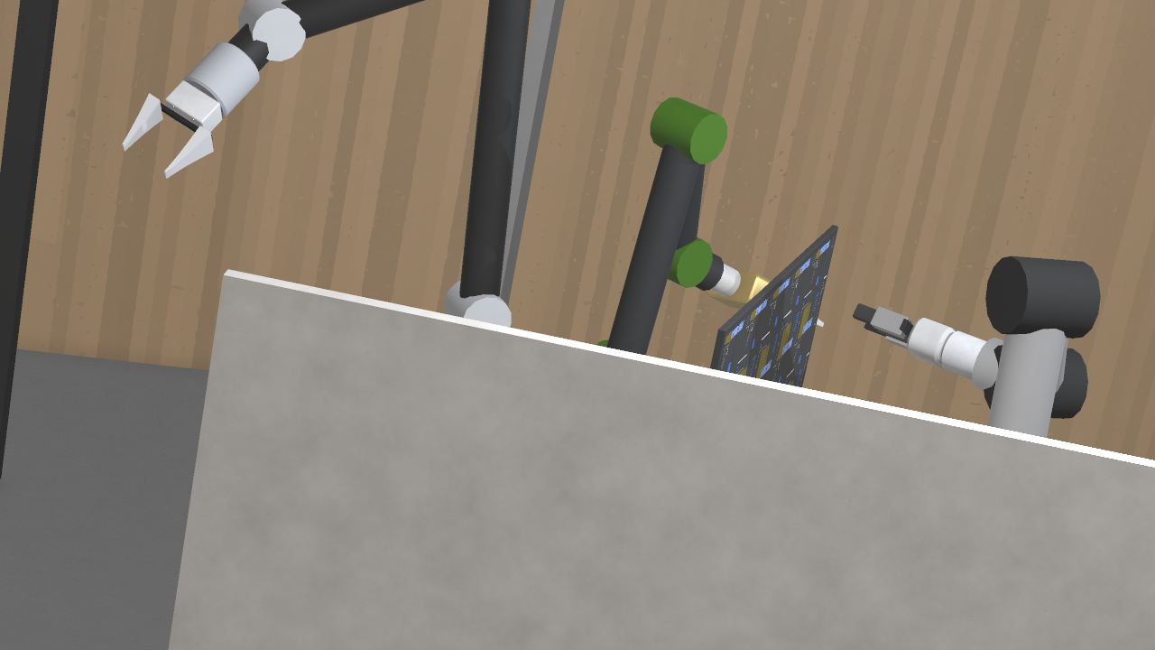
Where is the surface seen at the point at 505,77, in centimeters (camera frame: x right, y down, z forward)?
(-9.7, -33.4, 336.0)

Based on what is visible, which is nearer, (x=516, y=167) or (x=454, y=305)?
(x=454, y=305)

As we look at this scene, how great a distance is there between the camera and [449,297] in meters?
3.510

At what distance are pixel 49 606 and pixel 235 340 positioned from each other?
256.7 centimetres

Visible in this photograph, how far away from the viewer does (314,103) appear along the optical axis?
19.549ft

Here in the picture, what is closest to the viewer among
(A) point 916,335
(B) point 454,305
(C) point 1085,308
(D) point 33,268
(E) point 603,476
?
(E) point 603,476

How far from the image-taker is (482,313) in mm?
3462

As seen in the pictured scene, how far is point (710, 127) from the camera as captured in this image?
127.97 inches

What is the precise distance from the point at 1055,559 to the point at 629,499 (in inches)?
16.03

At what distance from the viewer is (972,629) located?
7.833 feet

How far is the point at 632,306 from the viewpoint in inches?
130.40

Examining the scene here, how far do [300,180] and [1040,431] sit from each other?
3.422m

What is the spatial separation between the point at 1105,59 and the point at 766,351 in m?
3.646

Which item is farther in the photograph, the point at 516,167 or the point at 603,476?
the point at 516,167

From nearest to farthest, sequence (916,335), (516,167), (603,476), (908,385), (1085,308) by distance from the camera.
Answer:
(603,476) → (1085,308) → (916,335) → (516,167) → (908,385)

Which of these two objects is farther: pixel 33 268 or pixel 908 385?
pixel 908 385

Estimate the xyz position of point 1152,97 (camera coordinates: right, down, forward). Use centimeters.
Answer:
(146.0, -57.6, 632.2)

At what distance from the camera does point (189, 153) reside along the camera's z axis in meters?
3.242

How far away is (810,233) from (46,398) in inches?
76.13

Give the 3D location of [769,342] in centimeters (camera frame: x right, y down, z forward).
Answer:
(22.0, 2.0, 286.3)

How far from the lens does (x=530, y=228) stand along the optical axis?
615.9 cm

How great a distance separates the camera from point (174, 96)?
327.5 cm

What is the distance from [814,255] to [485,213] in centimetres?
60.2
